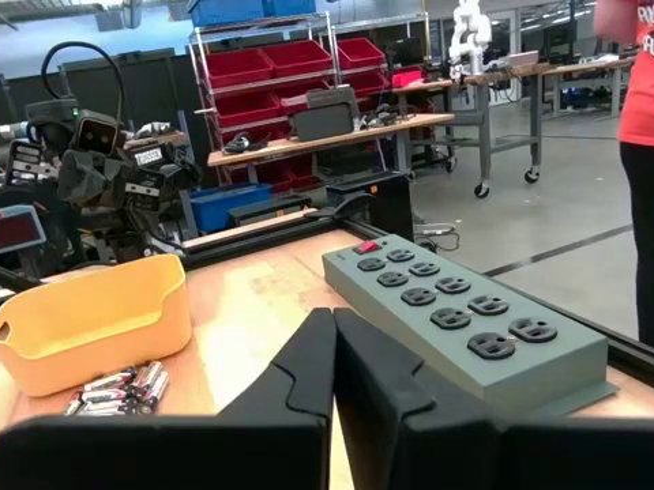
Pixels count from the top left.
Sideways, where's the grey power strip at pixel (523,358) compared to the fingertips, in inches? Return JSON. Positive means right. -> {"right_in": 6.1}
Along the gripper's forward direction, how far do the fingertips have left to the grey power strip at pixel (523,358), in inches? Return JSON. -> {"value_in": 6.9}
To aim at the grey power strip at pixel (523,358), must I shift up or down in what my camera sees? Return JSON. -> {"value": "down"}
